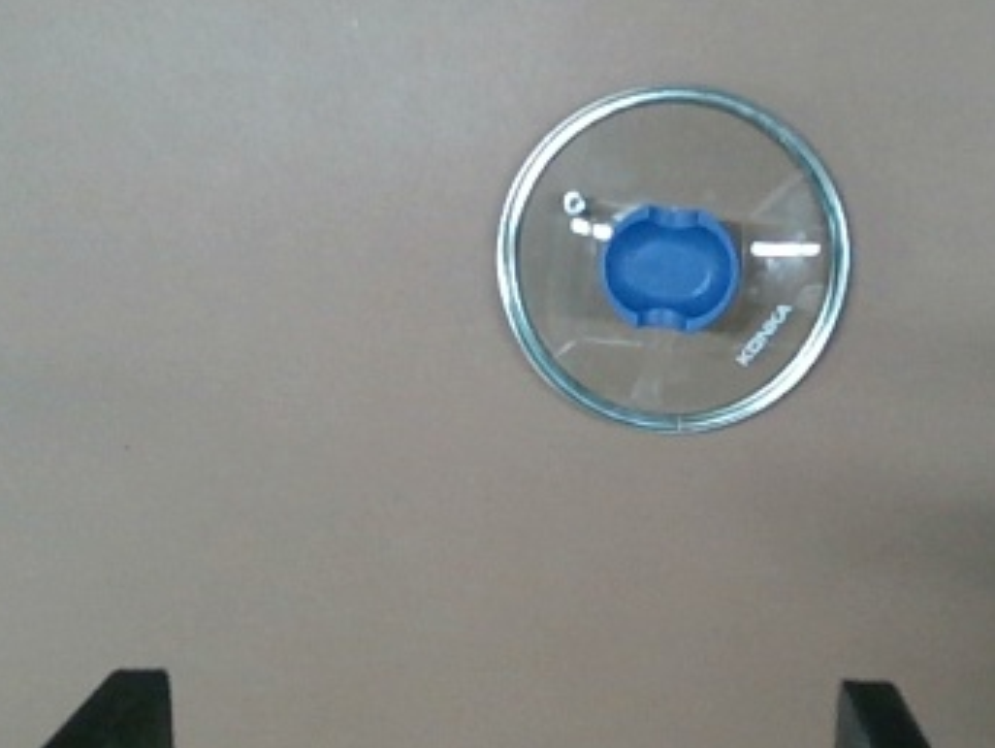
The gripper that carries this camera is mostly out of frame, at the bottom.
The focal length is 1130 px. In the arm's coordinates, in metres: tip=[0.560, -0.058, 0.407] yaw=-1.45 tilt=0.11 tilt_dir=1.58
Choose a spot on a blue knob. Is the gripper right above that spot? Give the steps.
Blue knob: pixel (667, 263)
Spot straight below the gripper: (648, 378)
Offset right in the image ~ 0.012 m
Offset up in the image ~ 0.060 m
Image right, in the arm's axes = (cos(yaw), sin(yaw)) = (cos(-1.45), sin(-1.45)) = (0.121, -0.993)
Image up, in the arm's axes = (-sin(yaw), cos(yaw)) = (0.993, 0.121)
Move = offset right * image right + offset up * image up = 0.012 * (0.121, -0.993) + 0.060 * (0.993, 0.121) = (0.061, -0.005) m
Goal = tip + move = (0.560, -0.058) + (0.061, -0.005) = (0.621, -0.063) m
Distance to move = sqrt(0.061**2 + (-0.005)**2) = 0.061 m
Lined up (within 0.02 m)? 0.061 >= 0.02, so no
